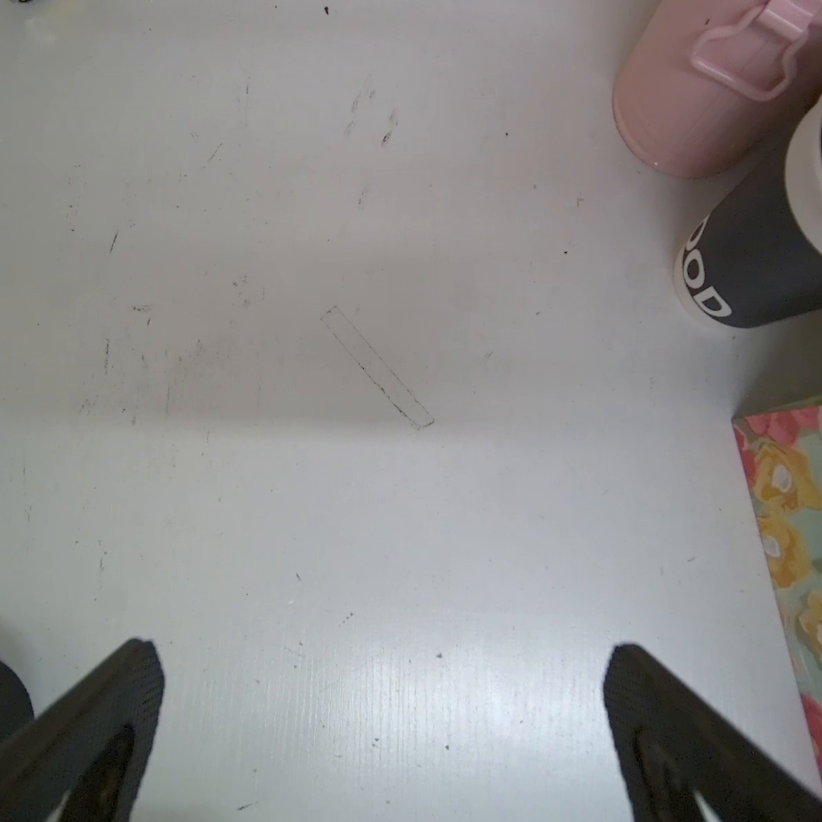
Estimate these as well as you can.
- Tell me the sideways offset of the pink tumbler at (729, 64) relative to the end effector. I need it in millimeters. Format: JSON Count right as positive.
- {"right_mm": 163}
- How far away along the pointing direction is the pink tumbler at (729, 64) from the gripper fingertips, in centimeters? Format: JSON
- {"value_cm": 19.8}
